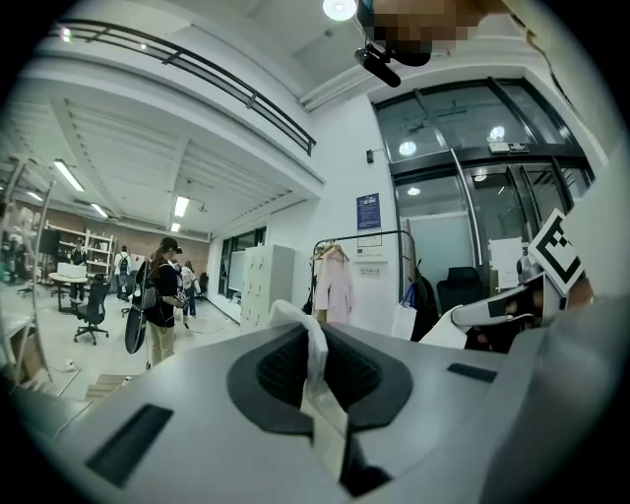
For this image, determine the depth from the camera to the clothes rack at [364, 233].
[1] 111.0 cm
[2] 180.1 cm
2
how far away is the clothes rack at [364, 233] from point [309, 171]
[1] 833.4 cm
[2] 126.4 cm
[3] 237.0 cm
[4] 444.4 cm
2
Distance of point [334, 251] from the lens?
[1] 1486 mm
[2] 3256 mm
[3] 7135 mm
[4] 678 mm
1
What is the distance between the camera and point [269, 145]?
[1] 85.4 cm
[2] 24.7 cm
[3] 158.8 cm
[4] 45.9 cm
3
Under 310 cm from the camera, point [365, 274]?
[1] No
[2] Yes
2
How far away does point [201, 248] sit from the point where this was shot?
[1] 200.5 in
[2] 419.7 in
1
